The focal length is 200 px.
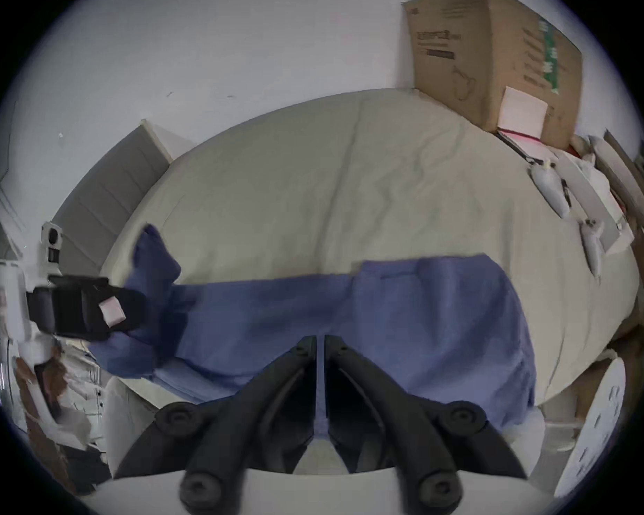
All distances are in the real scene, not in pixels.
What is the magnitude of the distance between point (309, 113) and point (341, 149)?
393 millimetres

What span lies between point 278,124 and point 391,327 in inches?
29.77

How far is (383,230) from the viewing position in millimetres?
247

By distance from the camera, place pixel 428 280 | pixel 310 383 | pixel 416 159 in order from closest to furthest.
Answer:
pixel 310 383
pixel 428 280
pixel 416 159

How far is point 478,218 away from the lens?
0.728ft

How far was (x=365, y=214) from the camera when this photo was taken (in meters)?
0.268

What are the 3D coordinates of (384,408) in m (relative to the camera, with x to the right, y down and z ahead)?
(0.020, 0.047, 0.048)

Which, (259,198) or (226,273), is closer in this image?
(226,273)

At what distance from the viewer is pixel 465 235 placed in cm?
21.4

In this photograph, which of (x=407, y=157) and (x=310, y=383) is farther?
(x=407, y=157)

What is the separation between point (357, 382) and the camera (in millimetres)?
63

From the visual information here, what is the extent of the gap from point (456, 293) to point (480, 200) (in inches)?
7.08

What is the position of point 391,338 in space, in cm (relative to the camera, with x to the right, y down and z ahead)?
(6.5, 7.6, 16.9)

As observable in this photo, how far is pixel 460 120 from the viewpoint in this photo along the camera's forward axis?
1.317ft

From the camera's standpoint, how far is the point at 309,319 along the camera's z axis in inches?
7.81

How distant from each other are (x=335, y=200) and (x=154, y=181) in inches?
46.08

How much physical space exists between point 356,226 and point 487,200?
22.4cm

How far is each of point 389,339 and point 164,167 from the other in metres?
1.421

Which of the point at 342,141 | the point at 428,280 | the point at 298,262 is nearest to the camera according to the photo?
the point at 428,280

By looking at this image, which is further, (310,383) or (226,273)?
(226,273)

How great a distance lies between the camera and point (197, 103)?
71.4cm

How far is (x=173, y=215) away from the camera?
43.9 centimetres

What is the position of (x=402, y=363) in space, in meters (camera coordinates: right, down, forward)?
(0.073, 0.095, 0.153)
